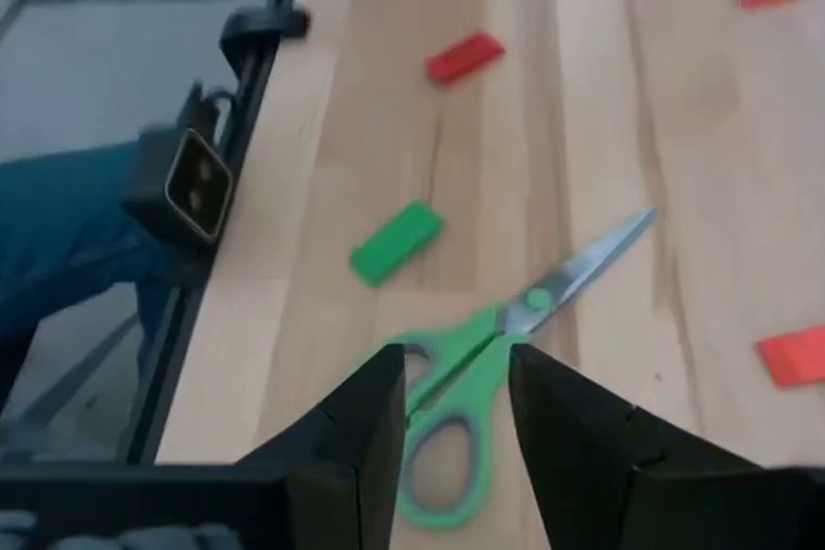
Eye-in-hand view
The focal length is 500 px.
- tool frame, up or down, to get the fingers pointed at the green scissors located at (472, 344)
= down
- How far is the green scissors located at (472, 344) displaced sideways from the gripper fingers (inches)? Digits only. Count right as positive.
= 0.7
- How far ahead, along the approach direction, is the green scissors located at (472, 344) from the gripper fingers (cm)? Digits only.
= 9.7
